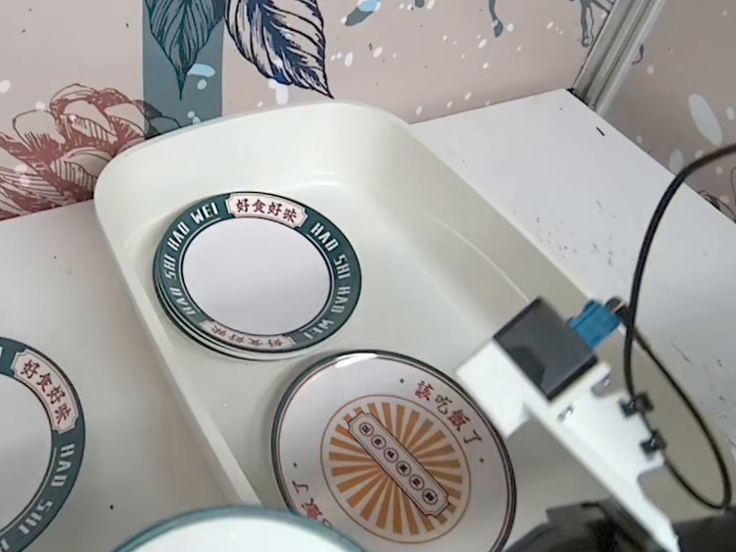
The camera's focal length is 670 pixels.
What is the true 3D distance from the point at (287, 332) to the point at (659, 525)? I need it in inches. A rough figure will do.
I'd say 14 in.
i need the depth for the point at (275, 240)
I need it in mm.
I'd estimate 626 mm.
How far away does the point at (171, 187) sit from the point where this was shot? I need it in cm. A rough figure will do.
Maybe 59 cm.
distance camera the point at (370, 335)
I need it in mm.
Close to 603 mm.
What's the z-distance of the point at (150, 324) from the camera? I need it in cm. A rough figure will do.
About 45 cm from the camera.
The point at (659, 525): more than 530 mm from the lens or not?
No.
